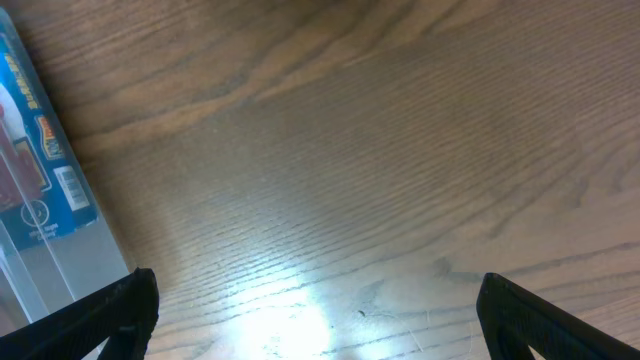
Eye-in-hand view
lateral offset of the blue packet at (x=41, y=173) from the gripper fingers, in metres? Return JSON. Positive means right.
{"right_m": -0.203}
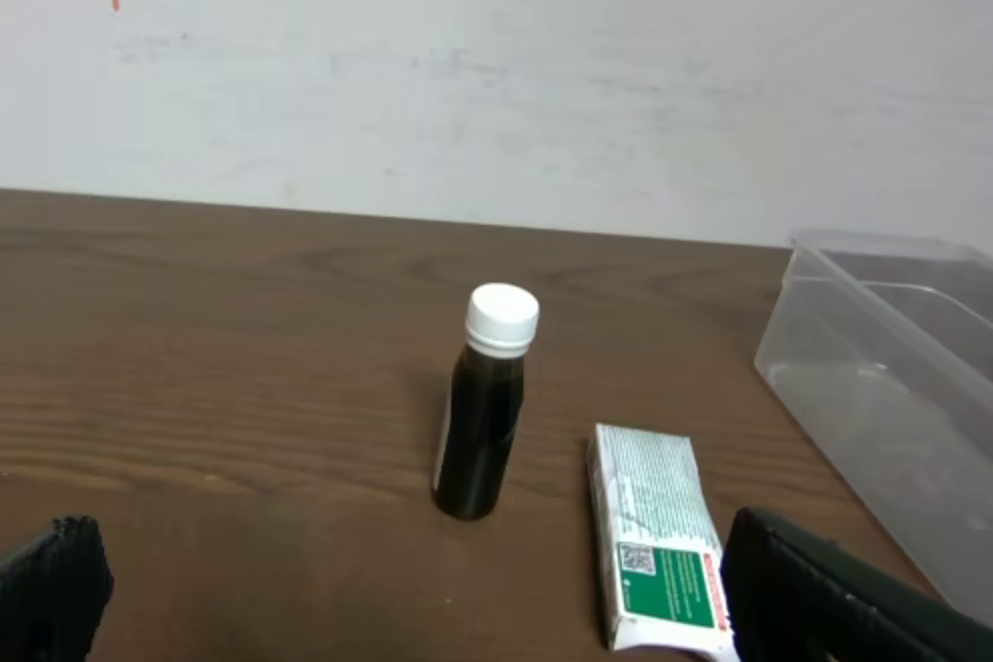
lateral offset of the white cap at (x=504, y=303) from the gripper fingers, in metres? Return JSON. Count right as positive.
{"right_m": 0.044}
